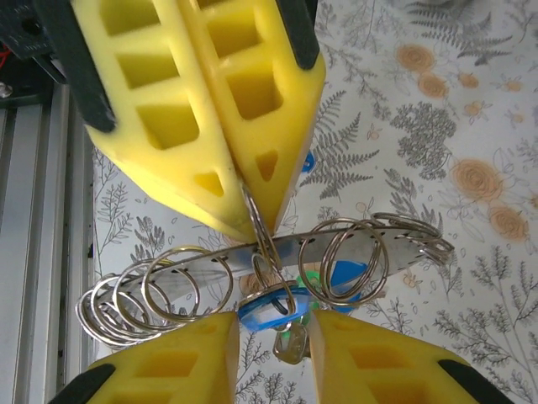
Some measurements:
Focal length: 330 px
How far does the hand need to go straight ahead to be even with the blue key tag near <258, 315> in m? Reply in plain English.
The blue key tag near <258, 315>: 0.010 m.
Please report the left/right offset of the blue key tag near <258, 315> from the gripper. Use m. Reply in plain English.
0.005 m left.
